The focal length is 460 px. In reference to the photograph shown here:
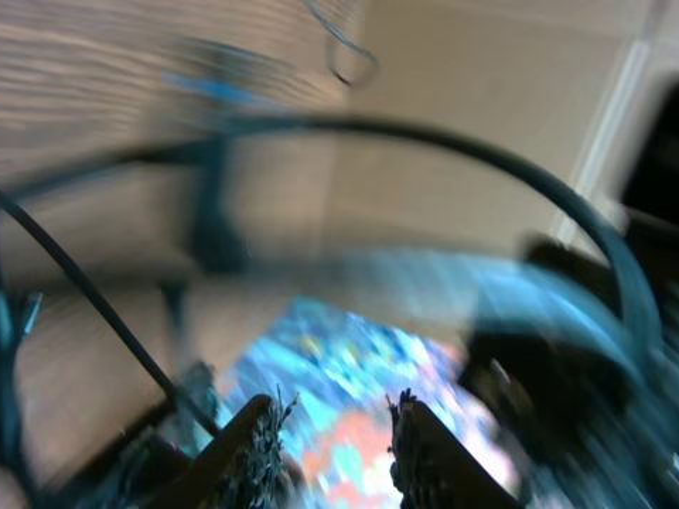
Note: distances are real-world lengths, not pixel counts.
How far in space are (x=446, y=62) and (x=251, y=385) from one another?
0.84 meters

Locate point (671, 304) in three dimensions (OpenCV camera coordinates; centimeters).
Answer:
(9.3, 1.4, 12.7)

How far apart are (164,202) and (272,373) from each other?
755 mm

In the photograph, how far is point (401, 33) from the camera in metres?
0.78

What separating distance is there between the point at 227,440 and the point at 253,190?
537 millimetres

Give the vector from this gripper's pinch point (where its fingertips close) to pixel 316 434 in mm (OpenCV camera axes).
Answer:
(-57, 406, 1025)

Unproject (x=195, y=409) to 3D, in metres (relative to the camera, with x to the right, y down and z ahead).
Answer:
(-0.175, 0.189, 0.559)

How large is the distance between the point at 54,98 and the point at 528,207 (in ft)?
2.37

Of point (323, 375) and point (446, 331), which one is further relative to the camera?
point (323, 375)

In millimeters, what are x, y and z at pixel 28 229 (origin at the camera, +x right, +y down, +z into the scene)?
(-200, -16, 295)

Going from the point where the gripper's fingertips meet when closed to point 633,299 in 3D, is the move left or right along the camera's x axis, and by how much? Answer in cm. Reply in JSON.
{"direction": "right", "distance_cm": 8.3}

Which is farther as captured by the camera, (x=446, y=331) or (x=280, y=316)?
(x=446, y=331)

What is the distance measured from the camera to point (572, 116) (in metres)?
0.74

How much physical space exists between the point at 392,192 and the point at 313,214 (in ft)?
0.51

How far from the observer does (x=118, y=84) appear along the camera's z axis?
0.33m

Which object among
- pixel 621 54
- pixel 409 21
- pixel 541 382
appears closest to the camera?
pixel 541 382

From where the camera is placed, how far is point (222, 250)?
1.830ft

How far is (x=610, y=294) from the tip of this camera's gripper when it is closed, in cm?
9.0

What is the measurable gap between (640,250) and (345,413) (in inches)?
39.87

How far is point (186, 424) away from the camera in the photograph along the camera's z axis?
0.54 meters

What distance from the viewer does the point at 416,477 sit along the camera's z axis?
0.08 metres

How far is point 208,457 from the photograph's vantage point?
0.07m

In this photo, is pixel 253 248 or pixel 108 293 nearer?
pixel 108 293

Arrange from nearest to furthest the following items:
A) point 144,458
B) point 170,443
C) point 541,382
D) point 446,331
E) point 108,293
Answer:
point 541,382 → point 108,293 → point 144,458 → point 170,443 → point 446,331

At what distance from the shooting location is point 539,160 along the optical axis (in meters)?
0.77

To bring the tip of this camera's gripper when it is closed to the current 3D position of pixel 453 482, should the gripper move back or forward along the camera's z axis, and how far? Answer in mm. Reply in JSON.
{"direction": "back", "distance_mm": 35}

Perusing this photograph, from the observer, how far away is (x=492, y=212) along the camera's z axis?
821mm
